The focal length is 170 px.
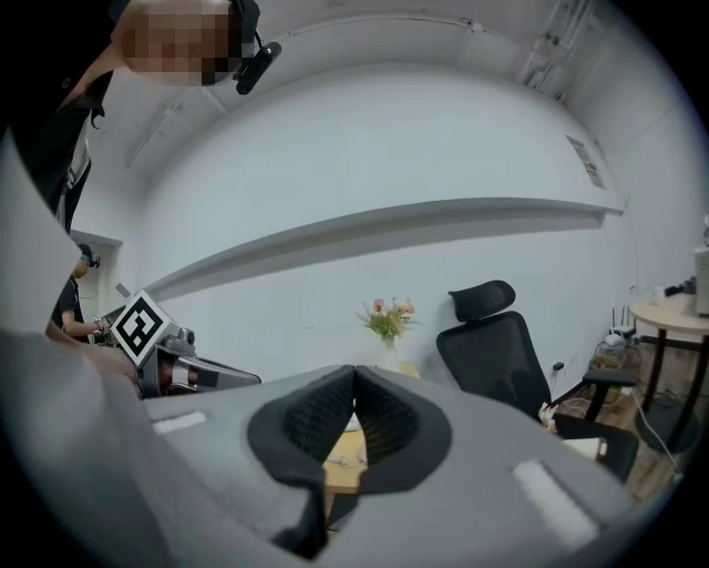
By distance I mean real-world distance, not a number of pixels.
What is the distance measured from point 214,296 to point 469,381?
1.557 meters

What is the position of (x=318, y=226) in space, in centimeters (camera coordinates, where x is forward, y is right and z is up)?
(80.2, -18.4, 28.4)

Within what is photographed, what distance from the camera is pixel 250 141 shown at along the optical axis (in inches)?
33.85

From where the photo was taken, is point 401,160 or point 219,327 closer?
point 401,160

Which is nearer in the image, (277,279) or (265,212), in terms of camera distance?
(265,212)

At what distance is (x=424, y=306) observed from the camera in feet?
2.685

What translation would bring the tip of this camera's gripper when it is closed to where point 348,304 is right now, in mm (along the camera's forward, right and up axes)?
(761, -29, -57)

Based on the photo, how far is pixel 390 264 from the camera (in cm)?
85.4

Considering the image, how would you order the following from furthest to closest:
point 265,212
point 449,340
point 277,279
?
point 277,279
point 265,212
point 449,340

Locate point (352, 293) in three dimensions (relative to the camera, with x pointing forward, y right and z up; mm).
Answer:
(868, -13, -52)

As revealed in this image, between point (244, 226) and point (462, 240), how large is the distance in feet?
3.968

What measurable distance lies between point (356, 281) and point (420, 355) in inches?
20.40

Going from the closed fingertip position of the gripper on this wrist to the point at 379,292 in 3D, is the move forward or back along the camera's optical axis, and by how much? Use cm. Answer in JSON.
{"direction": "forward", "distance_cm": 74.5}

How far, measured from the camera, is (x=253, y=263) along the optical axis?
952 mm

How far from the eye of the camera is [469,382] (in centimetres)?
54.1

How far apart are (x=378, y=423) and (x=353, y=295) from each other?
790 millimetres

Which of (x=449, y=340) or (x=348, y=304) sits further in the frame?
(x=348, y=304)

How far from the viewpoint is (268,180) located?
806mm

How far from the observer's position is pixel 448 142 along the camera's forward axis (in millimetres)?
707

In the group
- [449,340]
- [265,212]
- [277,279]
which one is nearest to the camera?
[449,340]

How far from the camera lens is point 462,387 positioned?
1.749 feet

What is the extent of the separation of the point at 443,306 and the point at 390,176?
706 mm

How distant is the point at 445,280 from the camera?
814mm

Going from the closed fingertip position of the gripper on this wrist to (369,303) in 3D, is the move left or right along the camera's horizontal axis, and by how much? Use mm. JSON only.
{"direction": "right", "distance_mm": 80}

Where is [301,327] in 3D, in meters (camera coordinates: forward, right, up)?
(0.889, -0.297, -0.246)

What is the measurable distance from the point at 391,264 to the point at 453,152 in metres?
0.728

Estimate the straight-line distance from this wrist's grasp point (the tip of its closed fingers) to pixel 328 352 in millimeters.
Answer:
832
